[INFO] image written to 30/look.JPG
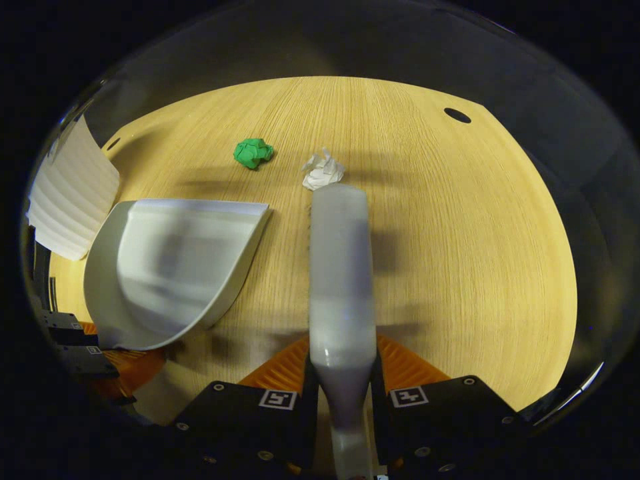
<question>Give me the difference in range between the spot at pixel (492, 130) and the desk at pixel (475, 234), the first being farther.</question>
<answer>Approx. 9.1 cm.</answer>
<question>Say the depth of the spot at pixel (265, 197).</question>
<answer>Approx. 21.7 cm.</answer>
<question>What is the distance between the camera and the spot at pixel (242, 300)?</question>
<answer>Approx. 17.4 cm.</answer>
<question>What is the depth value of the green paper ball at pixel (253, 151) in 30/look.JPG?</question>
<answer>Approx. 21.6 cm.</answer>
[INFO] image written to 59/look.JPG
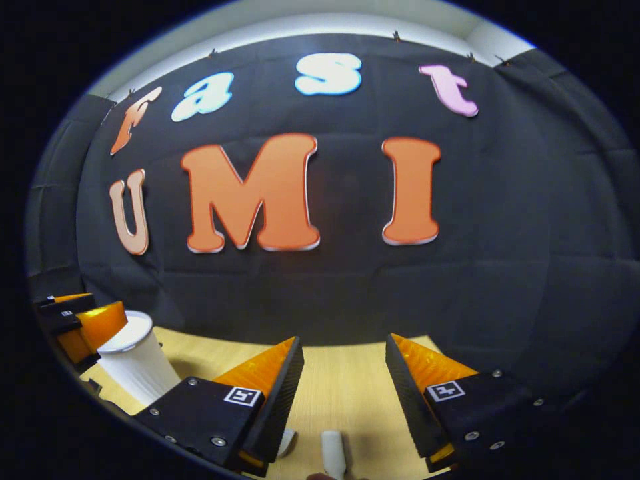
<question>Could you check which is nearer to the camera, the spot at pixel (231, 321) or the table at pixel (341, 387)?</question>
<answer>The table at pixel (341, 387).</answer>
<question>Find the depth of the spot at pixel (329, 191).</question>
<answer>Approx. 47.0 cm.</answer>
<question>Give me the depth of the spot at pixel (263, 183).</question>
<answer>Approx. 46.2 cm.</answer>
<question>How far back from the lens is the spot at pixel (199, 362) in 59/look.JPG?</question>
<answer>Approx. 49.5 cm.</answer>
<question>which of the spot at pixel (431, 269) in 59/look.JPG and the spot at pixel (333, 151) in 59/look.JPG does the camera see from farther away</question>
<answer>The spot at pixel (431, 269) in 59/look.JPG.</answer>
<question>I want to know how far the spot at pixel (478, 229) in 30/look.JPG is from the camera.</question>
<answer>Approx. 18.8 cm.</answer>
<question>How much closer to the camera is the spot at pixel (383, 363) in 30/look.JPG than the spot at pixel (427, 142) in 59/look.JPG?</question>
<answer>33.7 cm.</answer>
